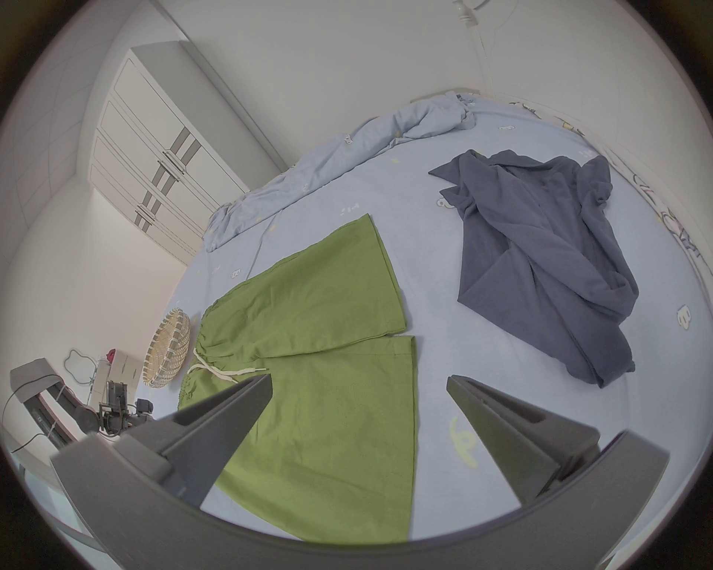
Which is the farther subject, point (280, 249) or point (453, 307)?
point (280, 249)

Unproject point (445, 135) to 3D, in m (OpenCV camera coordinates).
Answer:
(0.278, -0.465, 0.472)

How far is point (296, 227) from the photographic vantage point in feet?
1.679

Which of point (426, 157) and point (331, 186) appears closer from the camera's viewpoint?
point (426, 157)

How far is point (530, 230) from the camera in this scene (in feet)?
0.567

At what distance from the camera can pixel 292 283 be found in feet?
1.137

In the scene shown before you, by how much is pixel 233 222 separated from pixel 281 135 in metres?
1.020

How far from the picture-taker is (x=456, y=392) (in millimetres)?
86

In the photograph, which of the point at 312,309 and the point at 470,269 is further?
the point at 312,309

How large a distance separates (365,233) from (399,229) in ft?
0.213

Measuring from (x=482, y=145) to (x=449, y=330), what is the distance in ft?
1.605

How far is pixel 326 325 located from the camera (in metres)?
0.251

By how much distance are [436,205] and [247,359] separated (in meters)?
0.425

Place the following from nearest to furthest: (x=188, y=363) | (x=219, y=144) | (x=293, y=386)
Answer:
1. (x=293, y=386)
2. (x=188, y=363)
3. (x=219, y=144)

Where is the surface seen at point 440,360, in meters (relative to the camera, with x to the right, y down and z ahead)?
(0.090, 0.080, 0.186)

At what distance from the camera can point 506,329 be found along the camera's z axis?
16.6 cm

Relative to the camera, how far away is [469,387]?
0.078 metres

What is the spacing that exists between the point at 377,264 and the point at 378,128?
0.563 meters

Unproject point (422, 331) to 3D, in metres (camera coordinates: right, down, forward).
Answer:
(0.076, 0.053, 0.213)

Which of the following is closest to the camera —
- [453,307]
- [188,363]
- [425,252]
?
[453,307]

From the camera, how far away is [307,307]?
0.979ft

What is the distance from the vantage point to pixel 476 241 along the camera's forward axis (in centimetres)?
23.7

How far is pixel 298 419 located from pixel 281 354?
0.090m
